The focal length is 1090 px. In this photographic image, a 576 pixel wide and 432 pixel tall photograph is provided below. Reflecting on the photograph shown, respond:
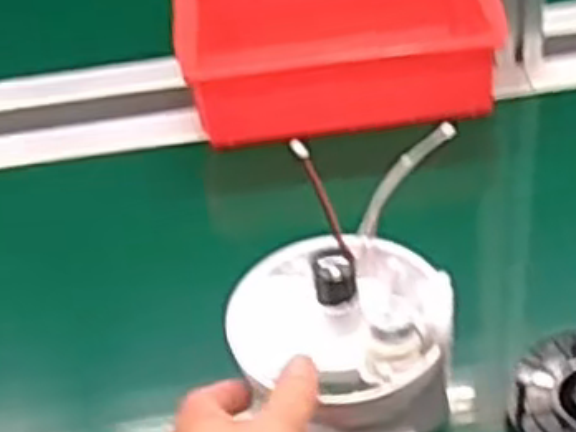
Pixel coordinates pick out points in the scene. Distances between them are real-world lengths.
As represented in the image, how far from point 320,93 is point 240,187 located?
11.2 centimetres

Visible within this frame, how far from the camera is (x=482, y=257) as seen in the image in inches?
42.09

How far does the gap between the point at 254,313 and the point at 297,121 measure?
10.55 inches

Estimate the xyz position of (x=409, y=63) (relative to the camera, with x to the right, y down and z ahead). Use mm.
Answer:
(93, -115, 815)

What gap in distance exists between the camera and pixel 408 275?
24.13 inches

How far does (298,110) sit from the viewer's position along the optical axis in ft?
2.712

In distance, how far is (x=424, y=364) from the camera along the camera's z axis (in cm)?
56.2

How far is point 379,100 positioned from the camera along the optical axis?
82.6 centimetres

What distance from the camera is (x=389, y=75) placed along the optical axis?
0.819m

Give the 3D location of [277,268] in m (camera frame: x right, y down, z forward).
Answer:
(-0.005, 0.030, 0.625)

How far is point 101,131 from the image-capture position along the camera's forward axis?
1014 millimetres

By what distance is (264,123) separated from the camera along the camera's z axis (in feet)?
2.715

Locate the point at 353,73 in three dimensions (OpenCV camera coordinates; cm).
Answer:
(5.1, -10.8, 82.0)

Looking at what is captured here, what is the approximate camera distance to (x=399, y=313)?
1.831ft
